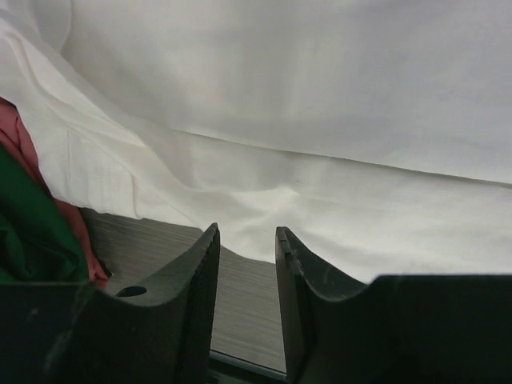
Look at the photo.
Estimate the left/right move needed to align the gripper with the white cloth located at <168, 111>.
A) 1.9 inches to the left
B) 1.9 inches to the right

A

Please report the distance between the fingertips and the green cloth located at <40, 247>.
A) 3.5 inches
B) 6.9 inches

B

What's the forward offset of the white cloth located at <168, 111> from the fingertips along the tool axis?
A) 3.0 inches
B) 14.6 inches
C) 6.7 inches
D) 32.0 inches

A

